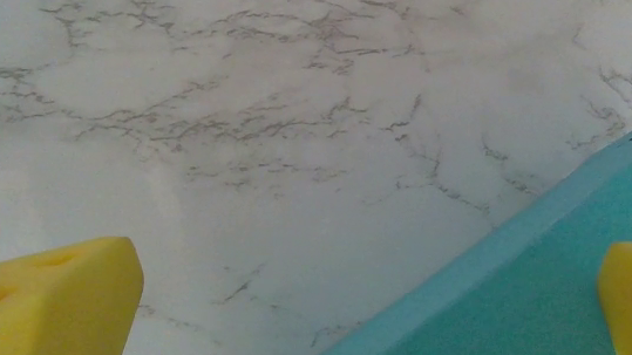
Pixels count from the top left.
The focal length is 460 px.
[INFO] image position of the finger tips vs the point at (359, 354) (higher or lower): higher
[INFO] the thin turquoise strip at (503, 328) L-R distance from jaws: 0.026 meters right
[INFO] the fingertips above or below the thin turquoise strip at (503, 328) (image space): above
